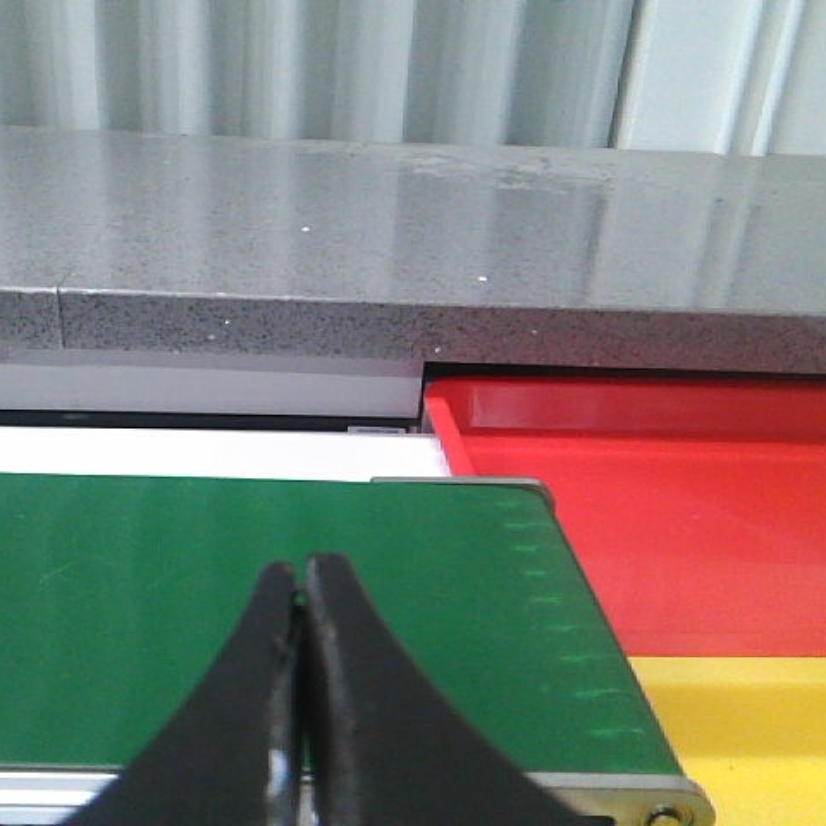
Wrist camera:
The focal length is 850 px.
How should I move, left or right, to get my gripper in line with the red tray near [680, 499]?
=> right
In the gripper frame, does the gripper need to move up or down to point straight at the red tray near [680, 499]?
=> down
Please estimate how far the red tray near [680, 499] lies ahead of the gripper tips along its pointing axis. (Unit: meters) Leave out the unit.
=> 0.333
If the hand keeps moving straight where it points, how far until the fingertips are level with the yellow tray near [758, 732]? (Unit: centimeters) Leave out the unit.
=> 15.6
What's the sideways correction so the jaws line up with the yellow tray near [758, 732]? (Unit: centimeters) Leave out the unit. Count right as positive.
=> 16.7
